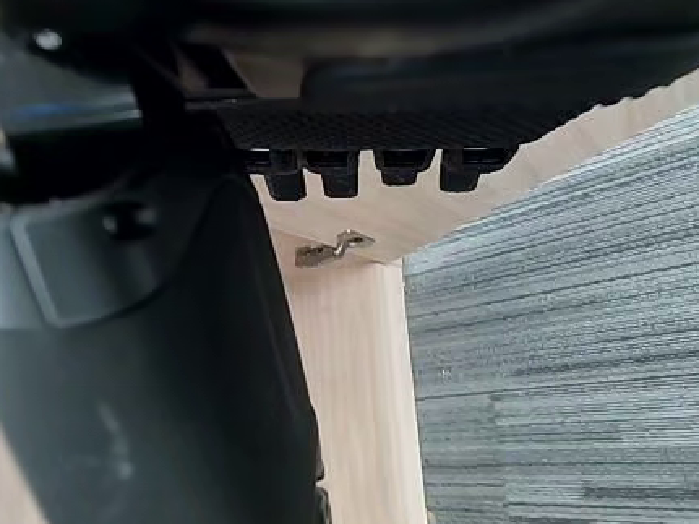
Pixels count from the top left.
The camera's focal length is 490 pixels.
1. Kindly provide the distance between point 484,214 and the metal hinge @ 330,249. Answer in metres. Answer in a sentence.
The estimated distance from the metal hinge @ 330,249 to point 484,214 is 0.221 m.
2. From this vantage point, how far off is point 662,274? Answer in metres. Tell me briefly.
Point 662,274 lies at roughly 0.517 m from the camera.
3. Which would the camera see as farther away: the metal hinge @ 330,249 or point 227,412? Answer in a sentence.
Checking the metal hinge @ 330,249 against point 227,412, the farther from the camera turns out to be the metal hinge @ 330,249.
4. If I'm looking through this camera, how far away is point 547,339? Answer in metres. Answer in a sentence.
In this image, the depth of point 547,339 is roughly 0.582 m.
